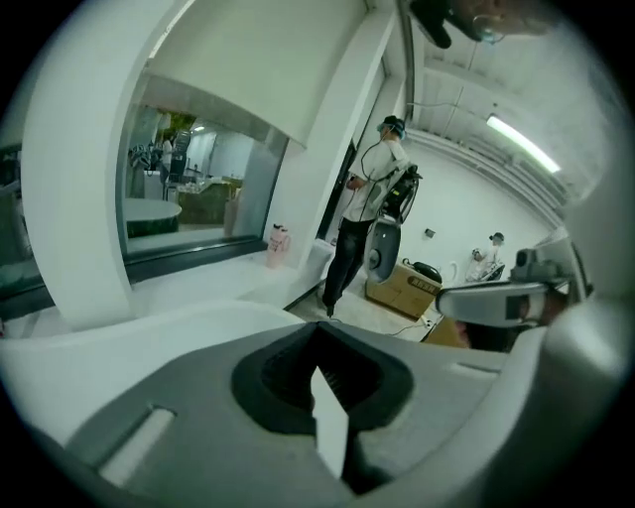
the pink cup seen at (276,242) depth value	79.1 centimeters.
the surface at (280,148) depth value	85.3 centimeters.
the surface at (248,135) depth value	65.3 centimeters.
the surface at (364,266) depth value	100.2 centimeters.
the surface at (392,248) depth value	106.1 centimeters.
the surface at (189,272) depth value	56.4 centimeters.
